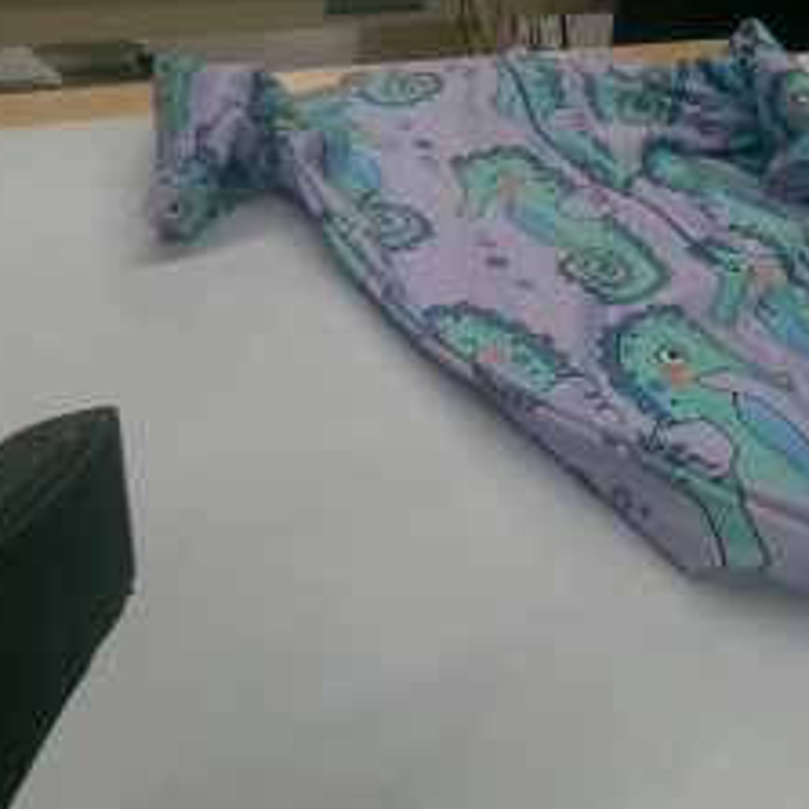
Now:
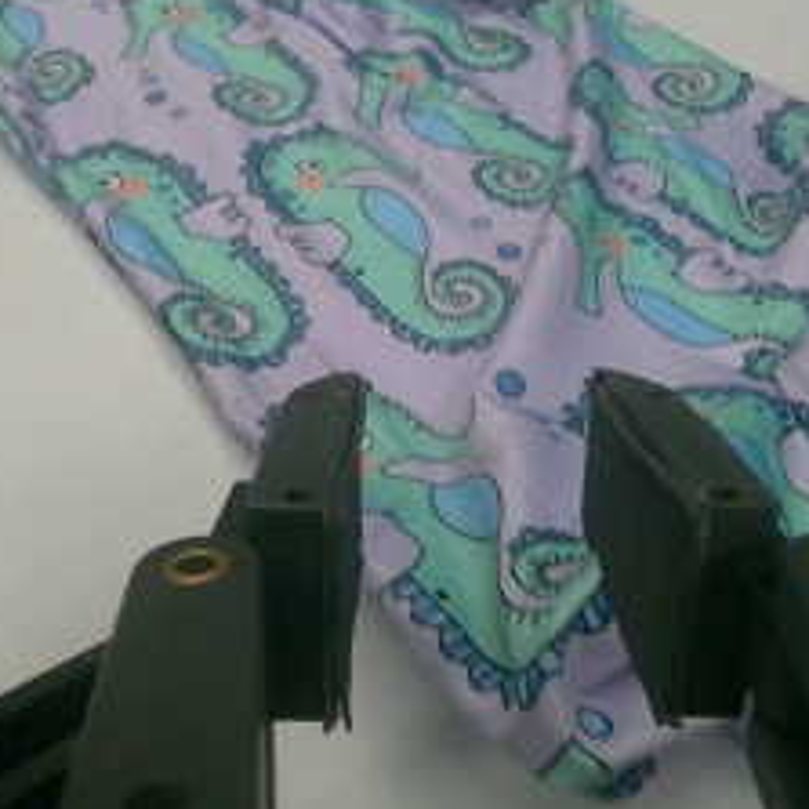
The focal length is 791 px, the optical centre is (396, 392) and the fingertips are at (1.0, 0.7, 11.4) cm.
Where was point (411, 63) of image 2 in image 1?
[761, 260]
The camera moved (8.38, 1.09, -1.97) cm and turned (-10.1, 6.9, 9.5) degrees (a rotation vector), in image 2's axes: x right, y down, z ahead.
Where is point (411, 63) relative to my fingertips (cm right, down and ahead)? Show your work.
Match in image 1: (761, 260)
Lens distortion: small
Without the rotation = (761, 260) rotated by (10.1, -6.9, -9.5) degrees = (629, 69)
Parallax in x = 629 - 411 = 218 px
Pixels from centre = 629 - 396 = 233 px
Depth = (focal length * move right - pixels from centre * move ahead) / parallax = (791 * 8.38 - 233 * (-1.97)) / 218 = (6628.58 - (-459.01)) / 218 = 7087.59 / 218 = 32.5 cm
Right of the camera = (x - centre x) * depth / focal length = (411 - 396) * 32.5 / 791 = 0.6 cm
Down from the camera = (y - centre y) * depth / focal length = (63 - 392) * 32.5 / 791 = -13.5 cm
From the fingertips = (right, down, depth) - fingertips = (0.6, -13.5, 32.5) - (1.0, 0.7, 11.4) = (-0.4, -14.2, 21.1) cm
Between the fingers? no
